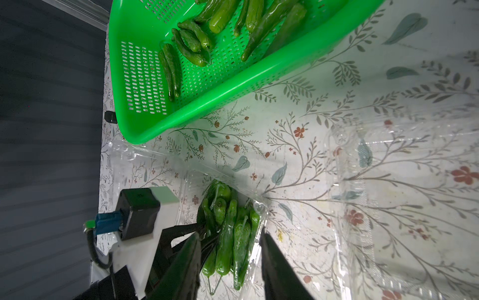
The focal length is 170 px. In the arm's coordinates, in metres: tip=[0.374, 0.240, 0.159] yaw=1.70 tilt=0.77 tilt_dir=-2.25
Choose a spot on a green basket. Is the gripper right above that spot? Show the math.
Green basket: at (207, 104)
Where the gripper would land: (232, 243)
Gap right in the picture ~ -0.064 m
Gap up in the picture ~ 0.097 m
Picture right, in the arm's axes = (cos(yaw), sin(yaw)) = (cos(1.70), sin(1.70)) = (-0.129, 0.992)
Picture up, in the arm's axes = (-sin(yaw), cos(yaw)) = (-0.992, -0.129)
Move = gap right * picture right + gap up * picture up = -0.064 * (-0.129, 0.992) + 0.097 * (-0.992, -0.129) = (-0.088, -0.076) m
New position = tip + move = (0.374, 0.240) + (-0.088, -0.076) = (0.286, 0.164) m
Length of the move = sqrt((-0.088)**2 + (-0.076)**2) = 0.116 m
Lined up (within 0.02 m)? 0.116 >= 0.02, so no
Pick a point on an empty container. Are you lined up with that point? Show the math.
Empty container: at (401, 207)
Where the gripper would land: (232, 243)
Gap right in the picture ~ 0.098 m
Gap up in the picture ~ 0.000 m
Picture right, in the arm's axes = (cos(yaw), sin(yaw)) = (cos(1.70), sin(1.70)) = (-0.129, 0.992)
Picture up, in the arm's axes = (-sin(yaw), cos(yaw)) = (-0.992, -0.129)
Move = gap right * picture right + gap up * picture up = 0.098 * (-0.129, 0.992) + 0.000 * (-0.992, -0.129) = (-0.013, 0.097) m
New position = tip + move = (0.374, 0.240) + (-0.013, 0.097) = (0.361, 0.337) m
Length of the move = sqrt((-0.013)**2 + 0.097**2) = 0.098 m
Lined up (within 0.02 m)? 0.098 >= 0.02, so no
